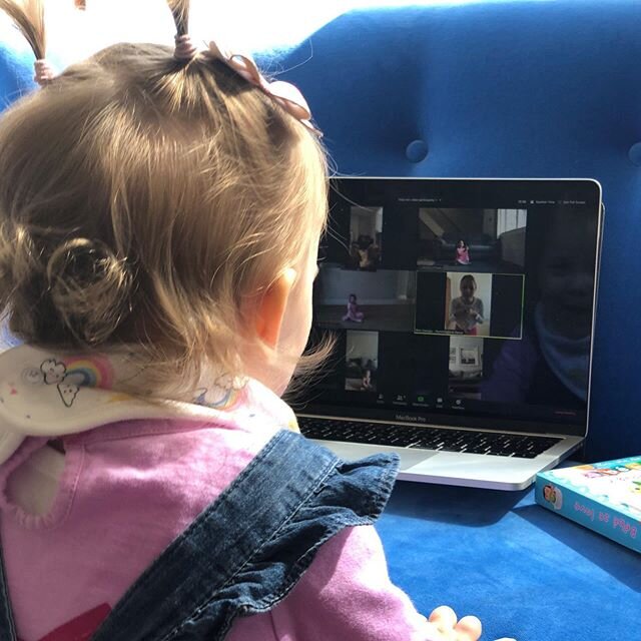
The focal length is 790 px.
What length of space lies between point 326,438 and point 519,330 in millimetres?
255

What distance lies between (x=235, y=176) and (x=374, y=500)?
0.21 metres

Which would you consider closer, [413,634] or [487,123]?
[413,634]

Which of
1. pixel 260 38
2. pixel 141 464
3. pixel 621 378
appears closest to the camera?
pixel 141 464

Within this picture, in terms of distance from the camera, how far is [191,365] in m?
0.46

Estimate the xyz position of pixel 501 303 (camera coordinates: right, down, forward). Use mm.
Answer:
(207, -19, 906)

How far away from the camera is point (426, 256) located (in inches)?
36.7

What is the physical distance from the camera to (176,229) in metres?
0.45

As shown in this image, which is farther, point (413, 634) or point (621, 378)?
point (621, 378)

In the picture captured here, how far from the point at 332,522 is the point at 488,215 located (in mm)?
555

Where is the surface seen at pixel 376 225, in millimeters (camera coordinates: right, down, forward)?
(67, -115, 960)

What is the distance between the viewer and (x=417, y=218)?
941 mm

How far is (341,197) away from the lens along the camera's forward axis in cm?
97

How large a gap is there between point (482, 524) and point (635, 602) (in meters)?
0.16

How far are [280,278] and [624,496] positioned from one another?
0.36 meters

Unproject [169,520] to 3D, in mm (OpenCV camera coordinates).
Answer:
(-81, 107, 424)

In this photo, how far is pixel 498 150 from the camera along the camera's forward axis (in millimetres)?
991

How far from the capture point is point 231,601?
42 centimetres

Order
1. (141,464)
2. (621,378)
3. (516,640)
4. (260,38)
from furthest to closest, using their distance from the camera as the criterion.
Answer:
(260,38) > (621,378) > (516,640) > (141,464)

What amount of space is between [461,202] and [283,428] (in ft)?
1.68

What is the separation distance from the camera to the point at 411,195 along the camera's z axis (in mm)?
946

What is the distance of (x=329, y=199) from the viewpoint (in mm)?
979

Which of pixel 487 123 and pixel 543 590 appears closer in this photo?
pixel 543 590
